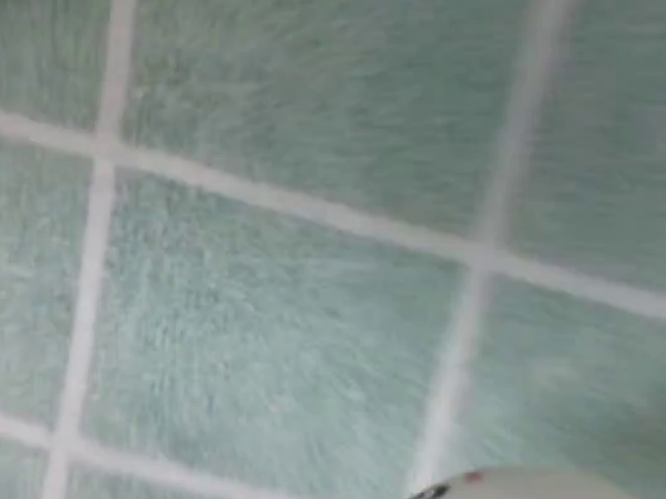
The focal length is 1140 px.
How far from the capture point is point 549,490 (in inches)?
4.03

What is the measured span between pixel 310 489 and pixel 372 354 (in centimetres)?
2.2

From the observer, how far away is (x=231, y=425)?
0.522ft

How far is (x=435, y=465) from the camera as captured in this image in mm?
152

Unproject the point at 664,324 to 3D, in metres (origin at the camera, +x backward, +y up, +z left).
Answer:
(-0.138, -0.009, -0.041)

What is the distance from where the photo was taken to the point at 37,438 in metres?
0.169

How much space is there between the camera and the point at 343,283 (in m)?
0.150

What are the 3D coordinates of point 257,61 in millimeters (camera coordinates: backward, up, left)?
(-146, 23, 9)

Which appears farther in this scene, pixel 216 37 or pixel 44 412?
pixel 44 412

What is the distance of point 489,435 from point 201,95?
0.057 meters

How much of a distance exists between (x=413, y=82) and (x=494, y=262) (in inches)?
0.95

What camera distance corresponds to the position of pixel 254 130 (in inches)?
5.84

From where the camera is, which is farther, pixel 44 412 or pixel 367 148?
pixel 44 412

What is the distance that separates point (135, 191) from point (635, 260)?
0.215 feet

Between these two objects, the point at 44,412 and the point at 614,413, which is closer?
the point at 614,413

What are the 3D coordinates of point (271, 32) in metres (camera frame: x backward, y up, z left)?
(-0.144, 0.026, 0.007)

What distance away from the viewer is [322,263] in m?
0.150

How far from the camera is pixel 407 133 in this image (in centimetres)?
14.2

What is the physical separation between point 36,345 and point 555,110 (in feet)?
0.260

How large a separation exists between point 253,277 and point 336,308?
0.012 m

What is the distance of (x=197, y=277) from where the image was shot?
0.156 meters
